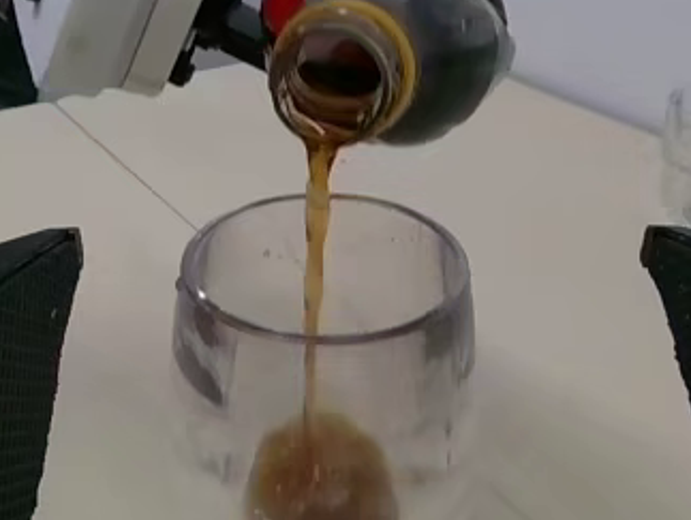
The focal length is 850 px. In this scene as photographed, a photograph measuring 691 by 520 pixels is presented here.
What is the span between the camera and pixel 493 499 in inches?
14.03

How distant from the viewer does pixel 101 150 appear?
0.645 meters

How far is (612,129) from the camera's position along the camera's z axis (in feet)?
2.441

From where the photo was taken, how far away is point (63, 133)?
66.4cm

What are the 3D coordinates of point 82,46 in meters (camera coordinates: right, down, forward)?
(-0.056, -0.046, 0.175)

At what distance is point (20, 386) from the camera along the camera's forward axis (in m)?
0.081

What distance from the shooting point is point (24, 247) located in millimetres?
90

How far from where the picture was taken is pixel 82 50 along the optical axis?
6.94 inches

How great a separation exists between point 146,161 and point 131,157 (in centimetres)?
1.3

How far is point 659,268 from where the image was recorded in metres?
0.104

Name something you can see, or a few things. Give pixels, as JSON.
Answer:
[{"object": "dark brown drink", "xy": [315, 221]}]

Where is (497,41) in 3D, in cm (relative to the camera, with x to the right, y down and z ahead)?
(3.3, -4.8, 18.5)
